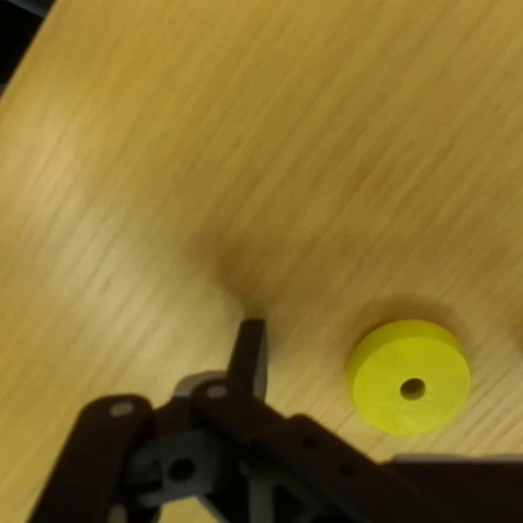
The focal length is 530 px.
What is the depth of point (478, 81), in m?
0.133
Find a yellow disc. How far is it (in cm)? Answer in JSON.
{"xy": [406, 364], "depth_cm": 15.5}
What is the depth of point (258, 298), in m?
0.154
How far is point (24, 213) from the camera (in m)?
0.142
